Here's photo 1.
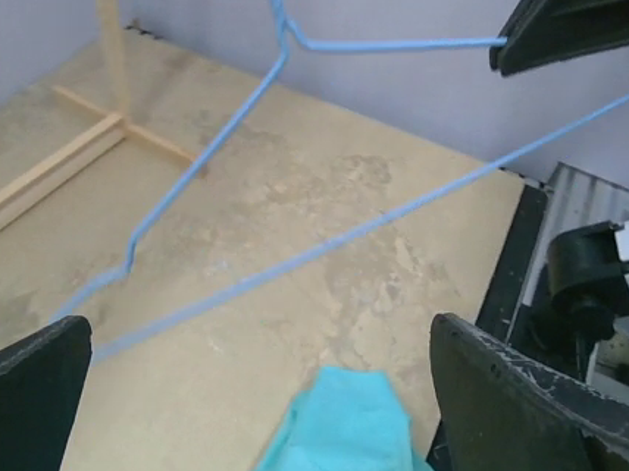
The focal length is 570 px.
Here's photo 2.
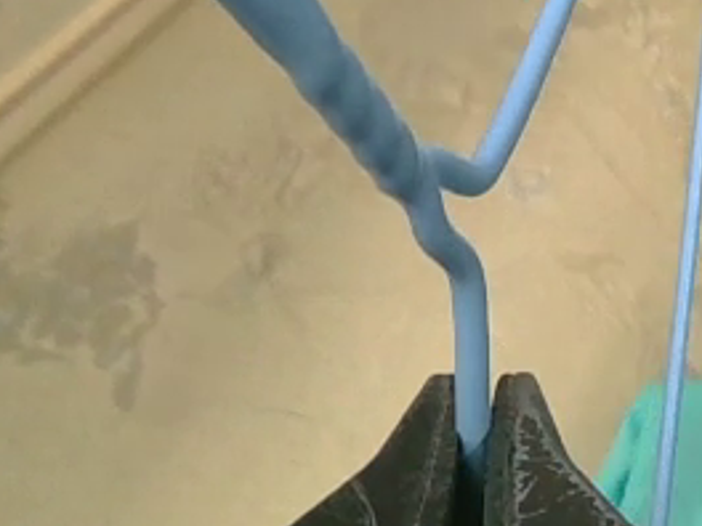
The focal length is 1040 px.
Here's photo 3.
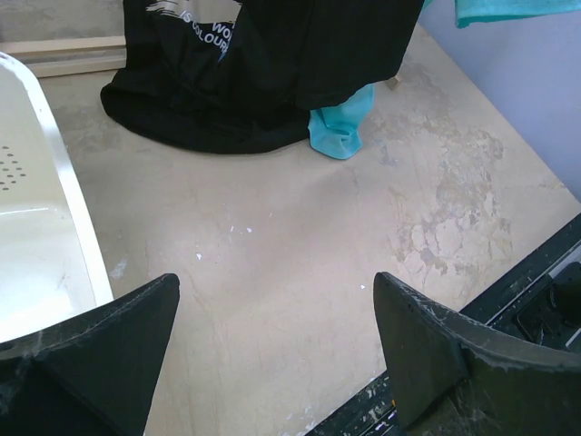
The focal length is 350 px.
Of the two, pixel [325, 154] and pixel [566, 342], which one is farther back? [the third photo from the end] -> pixel [325, 154]
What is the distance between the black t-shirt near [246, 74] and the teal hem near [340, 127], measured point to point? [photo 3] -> 180 millimeters
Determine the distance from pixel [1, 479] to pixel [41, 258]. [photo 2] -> 128 millimeters
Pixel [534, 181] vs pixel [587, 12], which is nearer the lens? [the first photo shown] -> pixel [587, 12]
